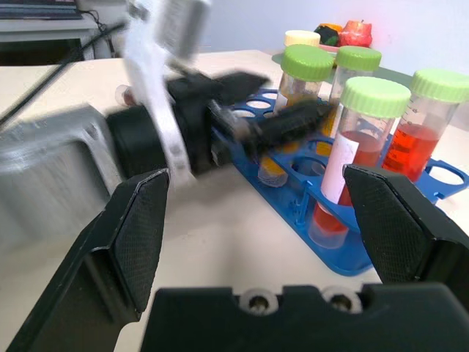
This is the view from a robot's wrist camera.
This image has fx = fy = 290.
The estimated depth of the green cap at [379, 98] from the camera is 14.9 cm.
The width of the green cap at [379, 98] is 3.4 cm.
